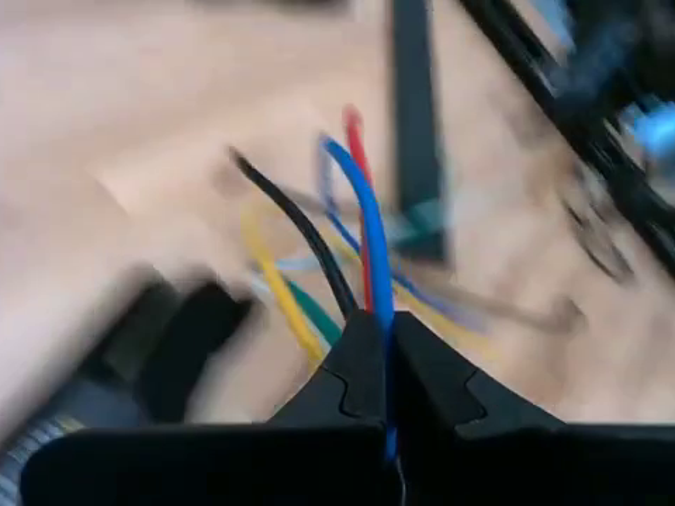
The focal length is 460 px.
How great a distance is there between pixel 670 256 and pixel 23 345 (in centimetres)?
68.5

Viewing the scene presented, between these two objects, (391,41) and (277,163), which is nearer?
(277,163)

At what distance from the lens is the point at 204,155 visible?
316 mm

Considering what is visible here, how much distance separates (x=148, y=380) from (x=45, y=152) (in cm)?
14.4

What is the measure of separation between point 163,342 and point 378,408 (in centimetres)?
21.9

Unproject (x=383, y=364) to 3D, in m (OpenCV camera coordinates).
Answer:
(0.008, 0.019, 0.077)

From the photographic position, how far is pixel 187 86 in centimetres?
33.2

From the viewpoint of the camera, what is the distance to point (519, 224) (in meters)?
0.470

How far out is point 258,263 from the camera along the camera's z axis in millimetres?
303

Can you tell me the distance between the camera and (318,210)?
0.346 metres

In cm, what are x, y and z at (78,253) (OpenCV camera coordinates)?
(-14.2, 0.0, 25.1)

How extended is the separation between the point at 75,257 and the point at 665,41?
0.316 m

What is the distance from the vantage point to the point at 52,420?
20.8 cm

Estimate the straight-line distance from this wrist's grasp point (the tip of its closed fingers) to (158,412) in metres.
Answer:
0.180

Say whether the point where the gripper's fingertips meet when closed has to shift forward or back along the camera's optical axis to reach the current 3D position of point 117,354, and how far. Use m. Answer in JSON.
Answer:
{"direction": "forward", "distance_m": 0.132}

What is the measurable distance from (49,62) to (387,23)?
33.5 centimetres

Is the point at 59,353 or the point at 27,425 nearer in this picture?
the point at 27,425

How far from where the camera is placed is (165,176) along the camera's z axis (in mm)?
295

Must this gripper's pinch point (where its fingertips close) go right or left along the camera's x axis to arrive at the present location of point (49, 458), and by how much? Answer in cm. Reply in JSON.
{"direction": "left", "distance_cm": 3.4}

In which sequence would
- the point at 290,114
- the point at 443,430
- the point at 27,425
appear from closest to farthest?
1. the point at 443,430
2. the point at 27,425
3. the point at 290,114

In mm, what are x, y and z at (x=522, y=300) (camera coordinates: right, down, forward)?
(174, 44, 425)

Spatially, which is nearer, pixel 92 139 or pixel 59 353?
pixel 59 353

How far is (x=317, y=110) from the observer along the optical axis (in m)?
0.387

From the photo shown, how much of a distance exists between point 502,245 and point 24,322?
0.386 metres

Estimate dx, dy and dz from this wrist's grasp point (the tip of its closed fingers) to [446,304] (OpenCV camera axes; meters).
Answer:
(0.078, 0.022, 0.265)

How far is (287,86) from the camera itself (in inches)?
15.01

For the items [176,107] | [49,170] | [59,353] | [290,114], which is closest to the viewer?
[59,353]
